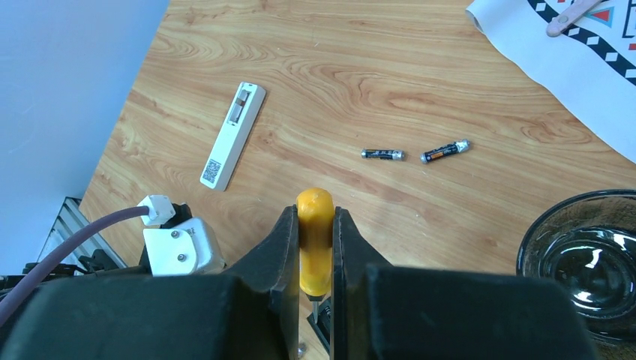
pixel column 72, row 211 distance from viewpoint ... 25.9 in
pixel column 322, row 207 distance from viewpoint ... 4.9 in
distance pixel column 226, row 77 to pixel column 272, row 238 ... 17.5 in
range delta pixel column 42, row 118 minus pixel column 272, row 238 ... 19.6 in
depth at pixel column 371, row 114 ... 13.6 in
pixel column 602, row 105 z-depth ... 9.4 in
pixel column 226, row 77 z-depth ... 19.4 in
